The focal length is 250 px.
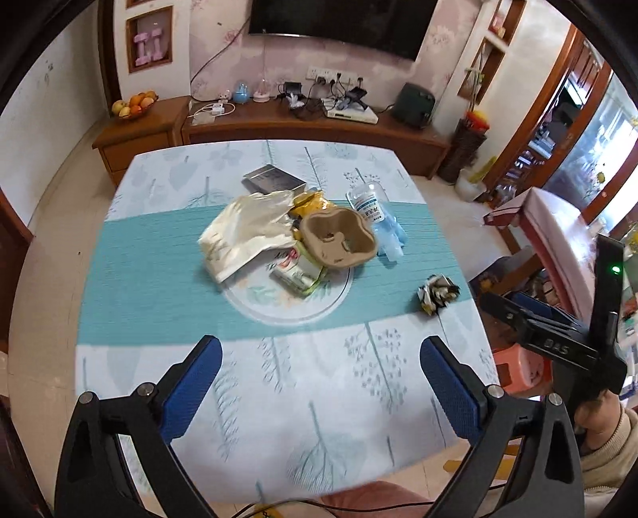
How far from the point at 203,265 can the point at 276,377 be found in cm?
18.8

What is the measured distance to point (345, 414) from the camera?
262 mm

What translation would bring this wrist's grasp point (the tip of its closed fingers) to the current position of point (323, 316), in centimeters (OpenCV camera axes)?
(0.8, 2.7, 19.5)

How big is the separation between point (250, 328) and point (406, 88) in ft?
5.739

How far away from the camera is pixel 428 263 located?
407 mm

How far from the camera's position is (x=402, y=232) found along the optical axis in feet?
1.295

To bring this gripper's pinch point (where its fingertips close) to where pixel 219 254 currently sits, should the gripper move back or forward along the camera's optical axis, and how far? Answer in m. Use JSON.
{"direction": "forward", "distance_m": 0.148}

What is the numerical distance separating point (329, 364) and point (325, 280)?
12.0cm

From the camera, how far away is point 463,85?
1210 millimetres

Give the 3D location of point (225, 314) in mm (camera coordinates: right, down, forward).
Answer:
(-119, 58, 301)

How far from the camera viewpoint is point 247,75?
110.4 cm

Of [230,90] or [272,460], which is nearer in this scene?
[272,460]

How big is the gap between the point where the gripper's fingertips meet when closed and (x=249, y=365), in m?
0.185

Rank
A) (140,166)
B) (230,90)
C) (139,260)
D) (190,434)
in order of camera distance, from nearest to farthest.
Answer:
(190,434) → (139,260) → (140,166) → (230,90)

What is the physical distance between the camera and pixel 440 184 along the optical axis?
173.0cm

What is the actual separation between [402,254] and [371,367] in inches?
7.16

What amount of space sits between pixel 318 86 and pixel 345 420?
1.715m

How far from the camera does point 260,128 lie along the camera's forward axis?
1.114 m

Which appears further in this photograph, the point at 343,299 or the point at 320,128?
the point at 320,128

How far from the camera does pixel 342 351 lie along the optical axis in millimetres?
305

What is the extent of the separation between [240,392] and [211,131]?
4.138ft

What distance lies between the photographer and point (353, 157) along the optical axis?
1.743ft

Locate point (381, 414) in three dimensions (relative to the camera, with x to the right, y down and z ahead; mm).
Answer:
(82, 185, 268)

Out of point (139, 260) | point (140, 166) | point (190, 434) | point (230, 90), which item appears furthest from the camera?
point (230, 90)

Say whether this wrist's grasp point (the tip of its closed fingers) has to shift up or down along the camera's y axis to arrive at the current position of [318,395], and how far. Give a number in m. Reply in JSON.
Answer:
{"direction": "down", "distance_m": 0.118}

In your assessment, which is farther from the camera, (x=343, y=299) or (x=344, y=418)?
(x=343, y=299)

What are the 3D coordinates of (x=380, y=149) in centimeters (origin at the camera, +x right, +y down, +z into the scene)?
(16.8, -31.9, 58.0)
